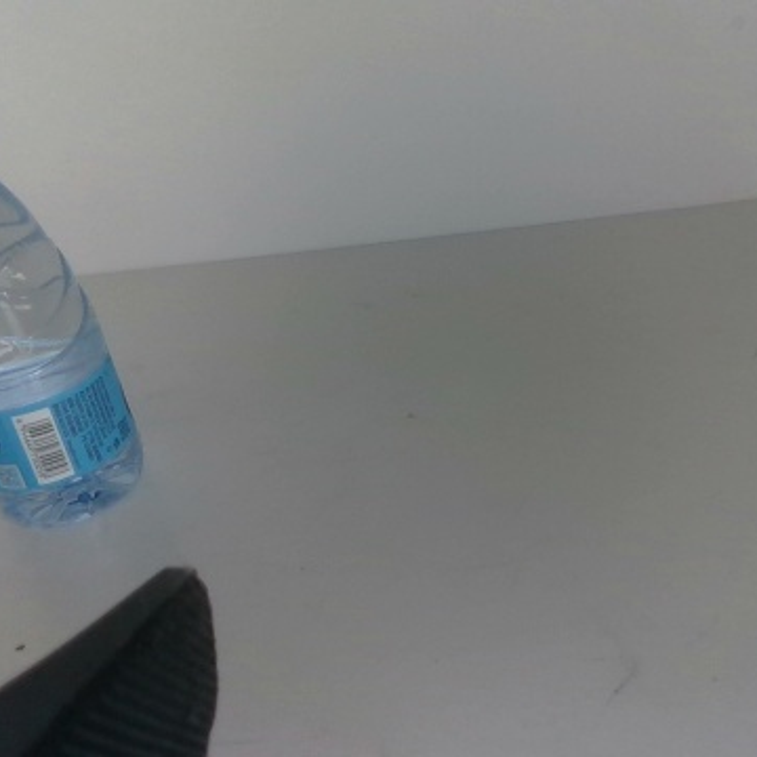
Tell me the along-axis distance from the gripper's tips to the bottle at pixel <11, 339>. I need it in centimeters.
around 24.0 centimetres
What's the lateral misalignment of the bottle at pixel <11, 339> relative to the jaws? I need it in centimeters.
17.3 centimetres to the left
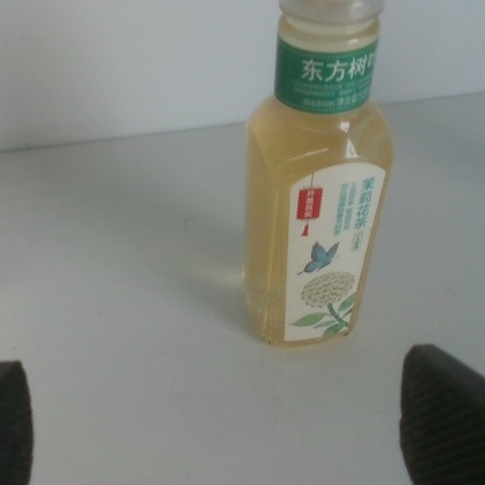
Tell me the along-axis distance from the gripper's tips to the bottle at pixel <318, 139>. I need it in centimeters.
around 14.5 centimetres
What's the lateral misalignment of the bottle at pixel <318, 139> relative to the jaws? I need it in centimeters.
4.4 centimetres to the right
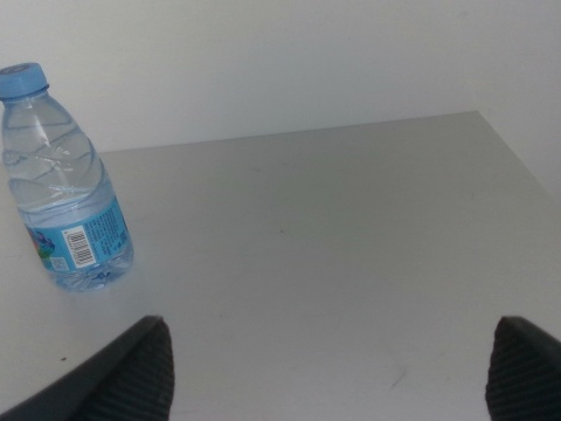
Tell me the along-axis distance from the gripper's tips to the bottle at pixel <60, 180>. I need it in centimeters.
around 24.1 centimetres
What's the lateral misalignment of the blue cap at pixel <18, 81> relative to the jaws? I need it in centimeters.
18.8 centimetres to the left
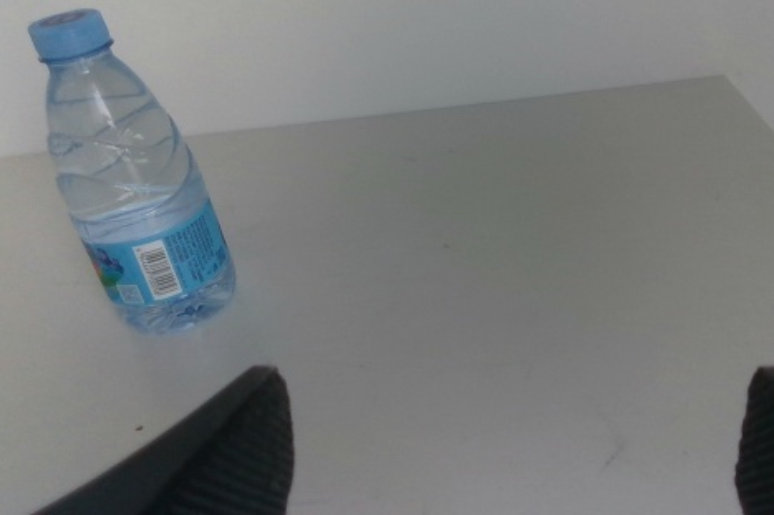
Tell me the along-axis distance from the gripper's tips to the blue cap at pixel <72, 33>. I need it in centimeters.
around 23.8 centimetres
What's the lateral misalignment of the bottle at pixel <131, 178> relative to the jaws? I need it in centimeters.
17.3 centimetres to the left
